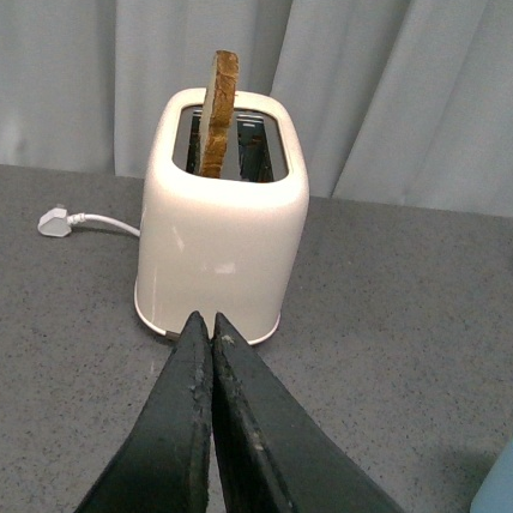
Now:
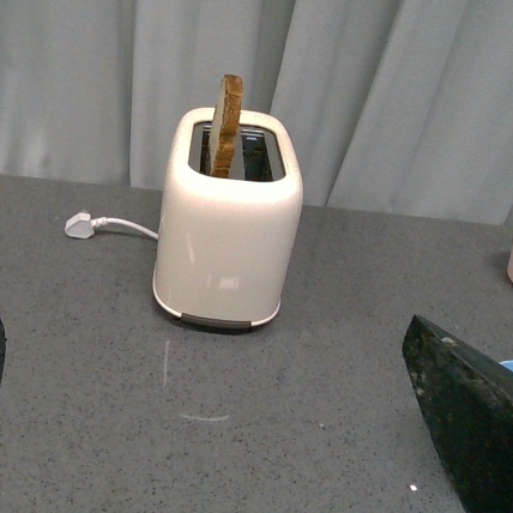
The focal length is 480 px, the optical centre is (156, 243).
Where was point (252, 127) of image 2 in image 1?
[249, 112]
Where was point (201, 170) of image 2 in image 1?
[189, 166]
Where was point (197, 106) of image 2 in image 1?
[185, 87]
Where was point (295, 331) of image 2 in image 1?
[296, 349]
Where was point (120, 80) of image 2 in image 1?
[101, 56]
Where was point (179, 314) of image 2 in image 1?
[163, 332]
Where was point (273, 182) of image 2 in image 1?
[274, 183]
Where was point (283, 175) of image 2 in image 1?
[285, 173]
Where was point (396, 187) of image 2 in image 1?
[410, 177]
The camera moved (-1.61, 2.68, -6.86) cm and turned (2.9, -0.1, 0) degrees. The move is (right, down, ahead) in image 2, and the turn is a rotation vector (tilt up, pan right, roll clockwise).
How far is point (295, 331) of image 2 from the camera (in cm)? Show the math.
Same point in image 1: (296, 349)
Lens distortion: small
With the camera's turn undone = (296, 349) rotated by (-2.9, 0.1, 0) degrees = (299, 375)
Shift in y = 375 − 331 = 44 px
Pixels from centre = 375 − 243 = 132 px
Depth = (focal length × move down − pixels from centre × move ahead) / shift = (480 × 2.68 − 132 × (-6.86)) / 44 = (1286.4 − (-905.52)) / 44 = 2191.92 / 44 = 49.8 cm
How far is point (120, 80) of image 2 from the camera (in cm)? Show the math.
Same point in image 1: (101, 56)
Lens distortion: small
With the camera's turn undone = (101, 56) rotated by (-2.9, 0.1, 0) degrees = (103, 83)
Shift in x = 103 − 120 = -17 px
Pixels from centre = 103 − 156 = -53 px
Depth = (focal length × move right − pixels from centre × move ahead) / shift = (480 × (-1.61) − (-53) × (-6.86)) / (-17) = (-772.8 − 363.58) / (-17) = -1136.38 / (-17) = 66.8 cm
